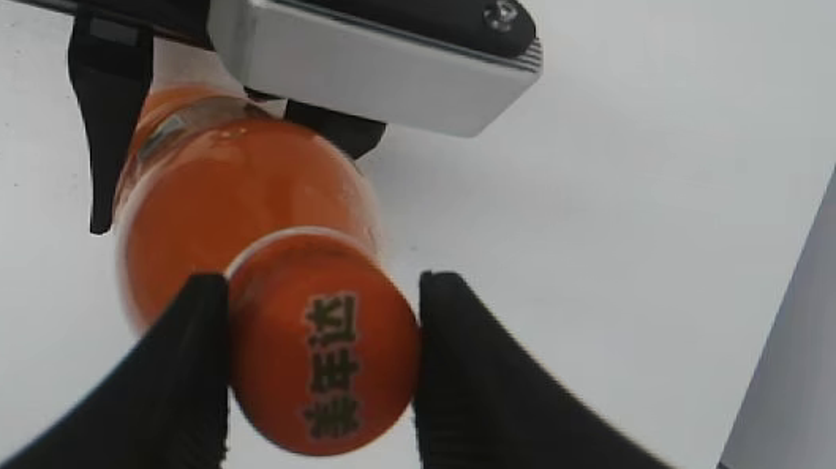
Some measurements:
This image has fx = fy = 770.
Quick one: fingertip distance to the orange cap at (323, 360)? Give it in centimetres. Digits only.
1.3
